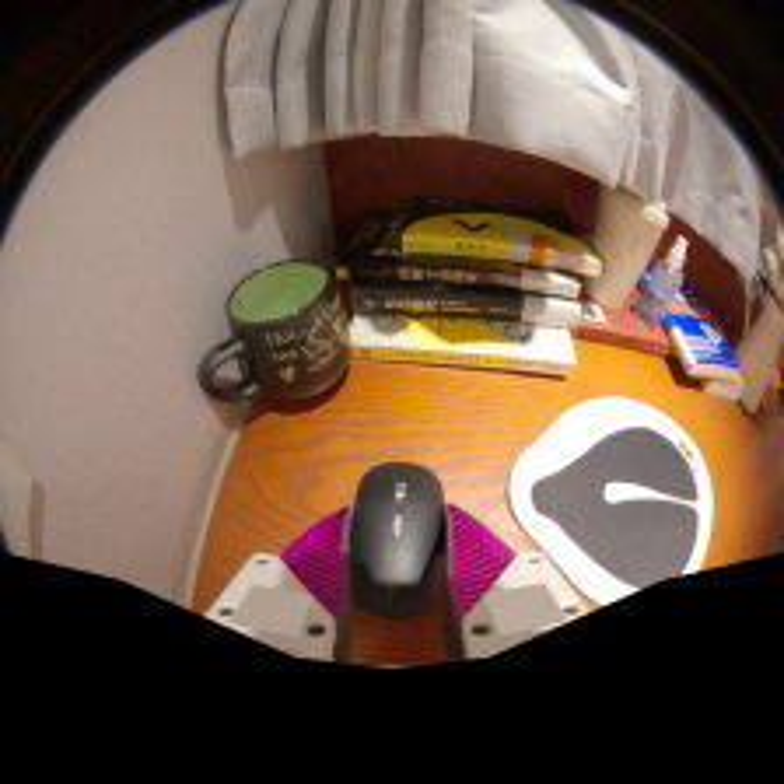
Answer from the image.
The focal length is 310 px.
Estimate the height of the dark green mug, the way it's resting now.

10.0 cm

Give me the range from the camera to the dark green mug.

18.8 cm

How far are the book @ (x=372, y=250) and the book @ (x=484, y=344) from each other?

14.3 cm

